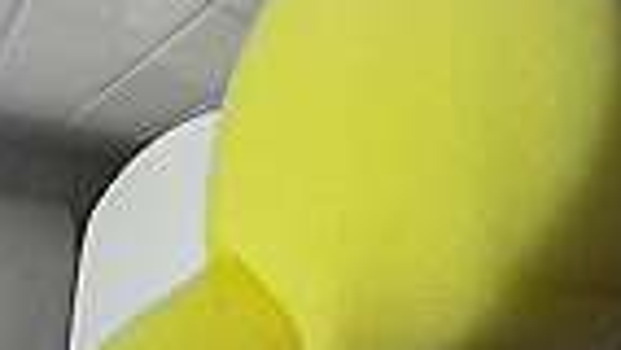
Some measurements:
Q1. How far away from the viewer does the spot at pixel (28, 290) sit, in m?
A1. 0.455 m.

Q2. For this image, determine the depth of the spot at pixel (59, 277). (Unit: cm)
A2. 47.9 cm.

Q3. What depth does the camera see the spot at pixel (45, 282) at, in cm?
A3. 47.0 cm.

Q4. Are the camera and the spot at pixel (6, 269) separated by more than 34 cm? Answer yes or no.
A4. Yes.

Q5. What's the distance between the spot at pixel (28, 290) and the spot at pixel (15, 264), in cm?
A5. 3.5 cm.

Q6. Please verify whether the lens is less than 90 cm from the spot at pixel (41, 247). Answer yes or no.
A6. Yes.

